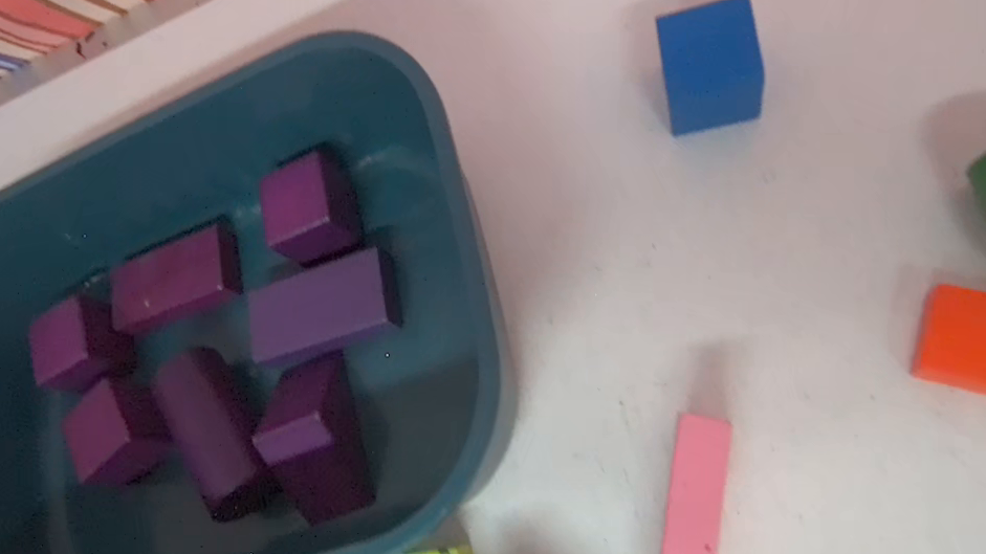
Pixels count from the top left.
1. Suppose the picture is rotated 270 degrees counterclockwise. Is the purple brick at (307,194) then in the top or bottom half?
top
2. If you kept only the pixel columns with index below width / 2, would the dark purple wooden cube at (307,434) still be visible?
yes
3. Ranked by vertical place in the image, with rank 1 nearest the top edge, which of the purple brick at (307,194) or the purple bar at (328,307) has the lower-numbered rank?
the purple brick
